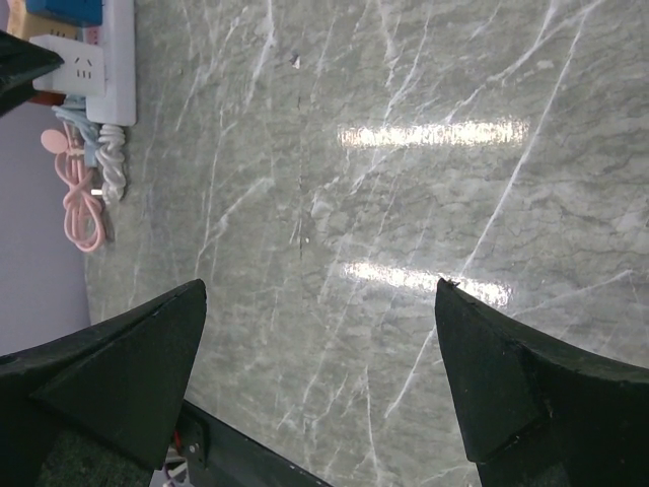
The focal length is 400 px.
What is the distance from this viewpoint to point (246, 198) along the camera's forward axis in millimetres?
418

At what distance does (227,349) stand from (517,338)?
439 millimetres

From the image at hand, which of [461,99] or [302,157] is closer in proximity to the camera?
[461,99]

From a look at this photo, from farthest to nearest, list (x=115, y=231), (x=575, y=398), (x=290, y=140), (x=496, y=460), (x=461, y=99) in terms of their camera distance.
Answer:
(x=115, y=231) → (x=290, y=140) → (x=461, y=99) → (x=496, y=460) → (x=575, y=398)

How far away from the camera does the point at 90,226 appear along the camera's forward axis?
0.626 meters

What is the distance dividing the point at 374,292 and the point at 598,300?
0.162m

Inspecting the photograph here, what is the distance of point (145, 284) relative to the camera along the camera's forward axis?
57.5cm

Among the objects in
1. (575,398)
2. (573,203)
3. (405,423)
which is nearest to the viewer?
(575,398)

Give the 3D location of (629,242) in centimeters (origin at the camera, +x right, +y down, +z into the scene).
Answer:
(17.4, 0.1, 23.1)

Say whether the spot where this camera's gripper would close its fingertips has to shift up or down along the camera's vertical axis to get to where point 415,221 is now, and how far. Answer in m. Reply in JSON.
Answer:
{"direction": "up", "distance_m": 0.034}

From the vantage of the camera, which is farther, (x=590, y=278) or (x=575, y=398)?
(x=590, y=278)

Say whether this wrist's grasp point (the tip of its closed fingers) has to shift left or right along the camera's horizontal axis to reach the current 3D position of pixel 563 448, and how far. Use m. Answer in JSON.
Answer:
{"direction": "right", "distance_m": 0.043}

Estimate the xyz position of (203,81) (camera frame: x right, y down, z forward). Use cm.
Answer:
(-14.0, -17.4, 43.2)

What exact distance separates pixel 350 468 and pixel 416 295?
20.0cm

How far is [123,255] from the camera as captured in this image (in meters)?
0.602

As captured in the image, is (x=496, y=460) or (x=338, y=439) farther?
(x=338, y=439)

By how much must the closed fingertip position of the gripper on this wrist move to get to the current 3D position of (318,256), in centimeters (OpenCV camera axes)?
(-0.7, -0.5, 22.3)

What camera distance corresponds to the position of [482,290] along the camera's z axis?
11.29 inches

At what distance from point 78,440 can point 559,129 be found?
0.274 meters

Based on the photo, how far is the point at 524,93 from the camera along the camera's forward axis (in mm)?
252

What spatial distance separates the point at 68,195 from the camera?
22.86 inches

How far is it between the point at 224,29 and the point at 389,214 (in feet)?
0.853

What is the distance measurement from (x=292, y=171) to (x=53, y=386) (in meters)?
0.318

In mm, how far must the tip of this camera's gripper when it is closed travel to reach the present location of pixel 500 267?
177

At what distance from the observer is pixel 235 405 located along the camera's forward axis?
48.8cm

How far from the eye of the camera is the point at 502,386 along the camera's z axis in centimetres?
8.7

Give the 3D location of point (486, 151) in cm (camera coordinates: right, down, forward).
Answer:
(10.5, -6.1, 27.1)
